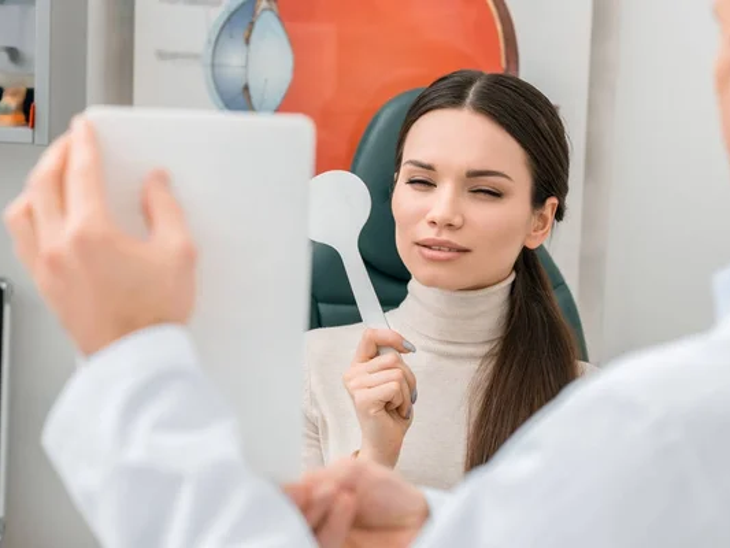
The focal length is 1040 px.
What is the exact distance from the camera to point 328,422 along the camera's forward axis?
4.31 ft

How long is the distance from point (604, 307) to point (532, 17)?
23.2 inches

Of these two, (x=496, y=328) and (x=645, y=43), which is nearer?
(x=496, y=328)

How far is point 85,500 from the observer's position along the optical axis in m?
0.45

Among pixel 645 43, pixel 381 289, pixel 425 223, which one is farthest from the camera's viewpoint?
pixel 645 43

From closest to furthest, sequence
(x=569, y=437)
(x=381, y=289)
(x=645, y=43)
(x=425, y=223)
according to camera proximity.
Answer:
(x=569, y=437) < (x=425, y=223) < (x=381, y=289) < (x=645, y=43)

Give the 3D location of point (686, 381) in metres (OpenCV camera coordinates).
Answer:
(0.13, 0.04, 0.41)

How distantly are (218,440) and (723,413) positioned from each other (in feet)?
0.67

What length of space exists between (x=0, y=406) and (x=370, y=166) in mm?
769

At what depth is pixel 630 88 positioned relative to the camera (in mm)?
2001

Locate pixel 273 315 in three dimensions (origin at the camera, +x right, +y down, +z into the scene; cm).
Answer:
(-4, 2, 50)

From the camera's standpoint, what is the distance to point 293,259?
503 mm

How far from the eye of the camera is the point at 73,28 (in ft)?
5.91

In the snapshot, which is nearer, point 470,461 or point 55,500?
point 470,461

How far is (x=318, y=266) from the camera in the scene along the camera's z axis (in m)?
1.62

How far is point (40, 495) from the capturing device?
1.91 m

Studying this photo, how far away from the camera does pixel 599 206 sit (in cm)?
203

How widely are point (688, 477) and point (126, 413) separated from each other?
228mm

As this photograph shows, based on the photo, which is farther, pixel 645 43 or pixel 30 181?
pixel 645 43

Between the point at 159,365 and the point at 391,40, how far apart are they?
5.01 ft

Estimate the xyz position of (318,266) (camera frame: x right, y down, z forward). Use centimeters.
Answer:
(-7, -1, 162)

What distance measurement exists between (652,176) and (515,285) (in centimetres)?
79

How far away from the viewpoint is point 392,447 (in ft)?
3.75
